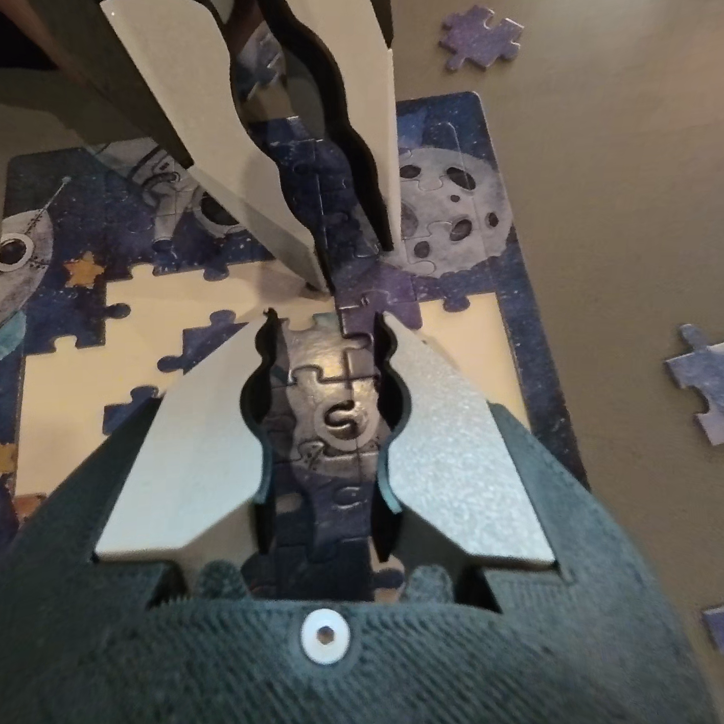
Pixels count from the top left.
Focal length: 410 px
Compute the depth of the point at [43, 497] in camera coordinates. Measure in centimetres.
14.0
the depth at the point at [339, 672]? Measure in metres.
0.048
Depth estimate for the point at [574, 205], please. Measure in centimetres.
17.6
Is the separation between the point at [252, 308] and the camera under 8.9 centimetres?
No
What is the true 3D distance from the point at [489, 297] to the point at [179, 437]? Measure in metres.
0.127
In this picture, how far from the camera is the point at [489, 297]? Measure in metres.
0.165
